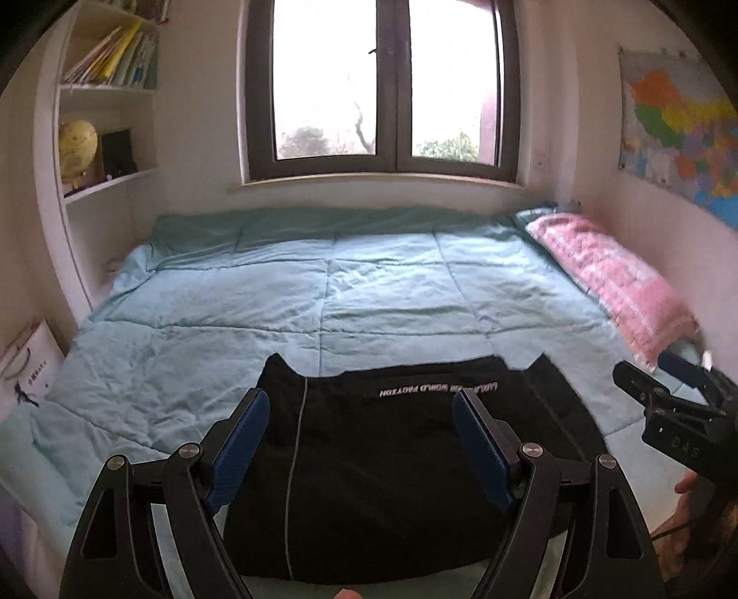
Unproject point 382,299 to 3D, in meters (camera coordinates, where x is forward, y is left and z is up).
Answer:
(0.678, -0.046, 0.036)

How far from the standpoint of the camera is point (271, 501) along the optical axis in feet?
0.762

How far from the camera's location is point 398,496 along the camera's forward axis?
0.803 feet

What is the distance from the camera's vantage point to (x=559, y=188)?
911mm

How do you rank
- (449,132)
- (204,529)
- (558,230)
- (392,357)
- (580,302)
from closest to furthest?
(204,529) < (392,357) < (580,302) < (558,230) < (449,132)

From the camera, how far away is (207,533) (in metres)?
0.042

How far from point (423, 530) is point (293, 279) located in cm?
64.0

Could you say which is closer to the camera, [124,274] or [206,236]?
[124,274]

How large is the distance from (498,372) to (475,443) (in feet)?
1.070

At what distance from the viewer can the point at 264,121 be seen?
885mm

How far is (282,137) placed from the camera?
3.151 ft

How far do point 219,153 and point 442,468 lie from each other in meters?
1.133

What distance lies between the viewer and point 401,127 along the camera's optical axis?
0.963 metres

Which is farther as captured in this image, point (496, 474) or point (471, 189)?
point (471, 189)

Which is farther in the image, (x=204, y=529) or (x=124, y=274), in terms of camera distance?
(x=124, y=274)

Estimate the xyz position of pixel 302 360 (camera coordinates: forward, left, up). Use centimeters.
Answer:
(51.4, 11.1, -8.4)

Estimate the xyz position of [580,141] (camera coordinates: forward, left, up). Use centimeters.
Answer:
(71.7, -85.2, 67.8)

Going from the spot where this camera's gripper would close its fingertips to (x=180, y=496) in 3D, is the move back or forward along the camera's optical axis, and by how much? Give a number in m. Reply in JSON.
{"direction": "back", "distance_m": 0.080}

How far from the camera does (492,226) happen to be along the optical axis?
3.288 feet

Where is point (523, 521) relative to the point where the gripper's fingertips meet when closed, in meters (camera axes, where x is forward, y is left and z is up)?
(-0.085, -0.038, -0.014)

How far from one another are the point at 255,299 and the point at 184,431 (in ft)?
1.212

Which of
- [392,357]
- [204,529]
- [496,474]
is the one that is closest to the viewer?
[204,529]

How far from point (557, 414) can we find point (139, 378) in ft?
2.397

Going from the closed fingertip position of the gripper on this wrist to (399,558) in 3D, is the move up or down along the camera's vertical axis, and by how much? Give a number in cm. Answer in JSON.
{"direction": "down", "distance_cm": 19.0}

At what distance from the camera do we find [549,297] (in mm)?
686

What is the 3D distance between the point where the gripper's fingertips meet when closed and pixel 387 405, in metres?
0.221

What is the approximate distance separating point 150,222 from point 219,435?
4.158 feet
